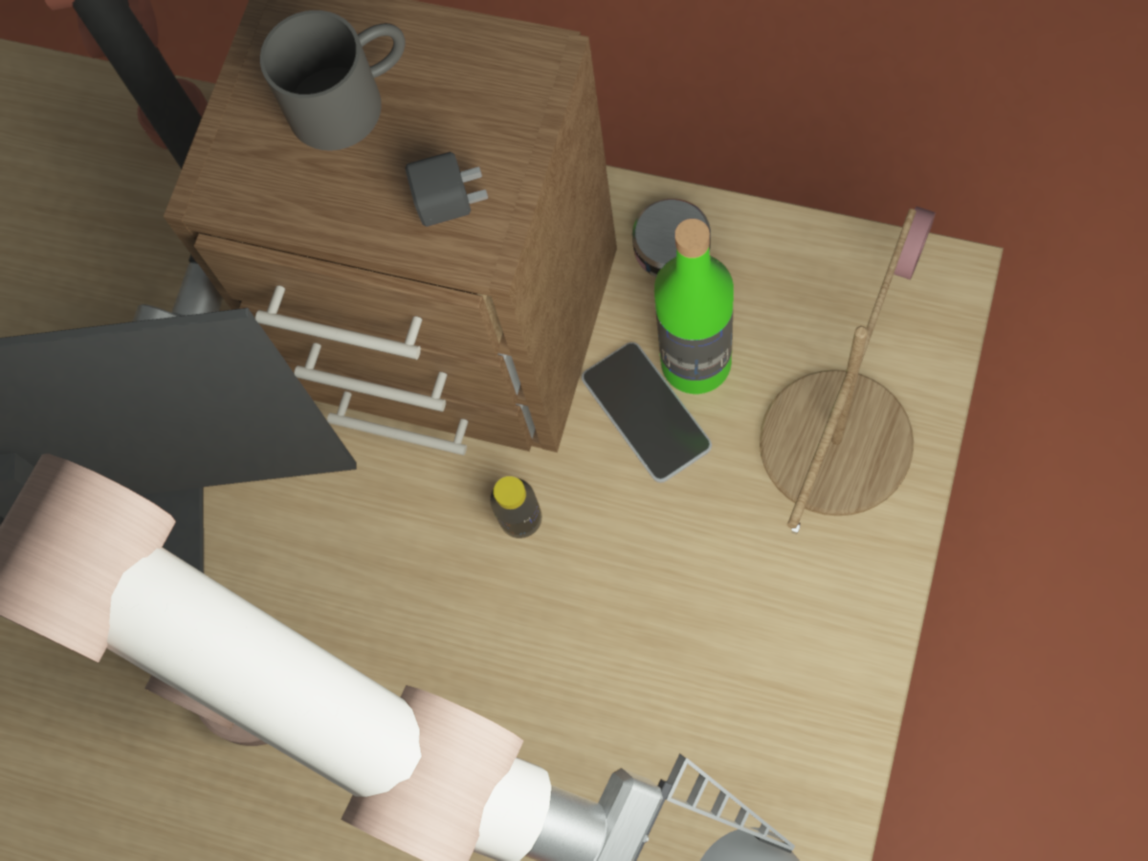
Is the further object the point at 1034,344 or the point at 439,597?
the point at 1034,344

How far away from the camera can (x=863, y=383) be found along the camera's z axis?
1598 millimetres

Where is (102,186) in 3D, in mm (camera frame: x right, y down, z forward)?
(-544, -282, 1773)

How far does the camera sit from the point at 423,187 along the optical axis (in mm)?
1225

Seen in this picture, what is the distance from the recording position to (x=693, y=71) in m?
2.709

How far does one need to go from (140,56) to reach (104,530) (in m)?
0.774

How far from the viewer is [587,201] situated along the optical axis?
1.467 meters

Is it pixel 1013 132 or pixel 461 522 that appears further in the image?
pixel 1013 132

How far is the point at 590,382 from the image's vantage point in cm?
163.1

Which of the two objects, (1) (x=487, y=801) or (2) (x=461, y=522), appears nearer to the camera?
(1) (x=487, y=801)

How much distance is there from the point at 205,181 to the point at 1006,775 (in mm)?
1540

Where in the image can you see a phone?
(646, 412)

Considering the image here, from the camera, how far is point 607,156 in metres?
2.667

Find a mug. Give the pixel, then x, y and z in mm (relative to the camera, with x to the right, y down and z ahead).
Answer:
(319, 66), at (-218, -311, 1309)

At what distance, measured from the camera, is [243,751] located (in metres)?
1.541

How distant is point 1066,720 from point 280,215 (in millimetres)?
1533

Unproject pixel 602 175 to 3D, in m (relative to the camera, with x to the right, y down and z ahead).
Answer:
(0.028, -0.251, 1.508)

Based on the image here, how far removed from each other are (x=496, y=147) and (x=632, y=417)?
421mm

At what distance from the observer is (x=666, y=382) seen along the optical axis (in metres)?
1.625
